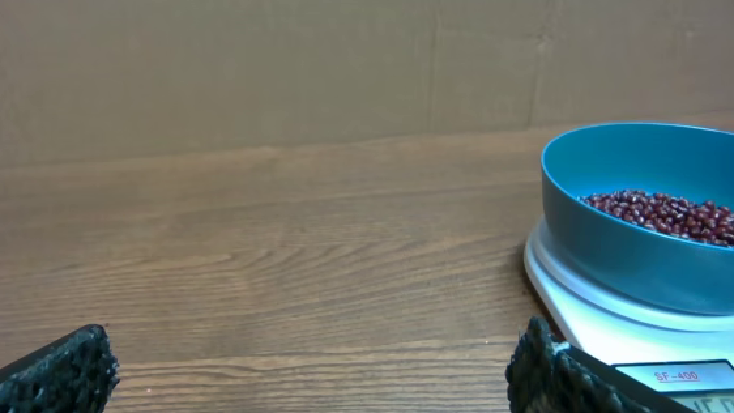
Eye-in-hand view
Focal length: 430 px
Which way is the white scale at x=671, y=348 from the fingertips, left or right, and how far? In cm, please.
right 21.3
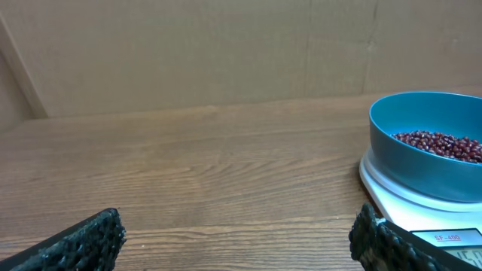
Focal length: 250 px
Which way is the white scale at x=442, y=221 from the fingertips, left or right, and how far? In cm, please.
right 21.1
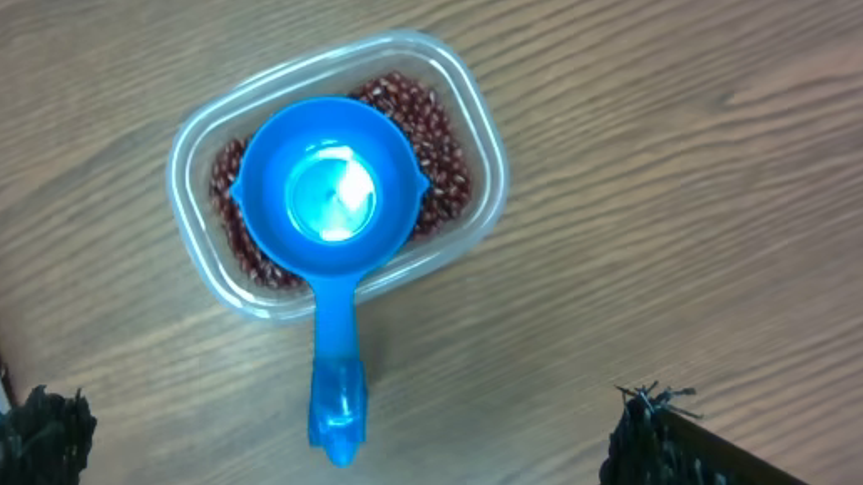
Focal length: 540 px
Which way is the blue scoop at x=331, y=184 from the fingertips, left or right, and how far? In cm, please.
left 1.4
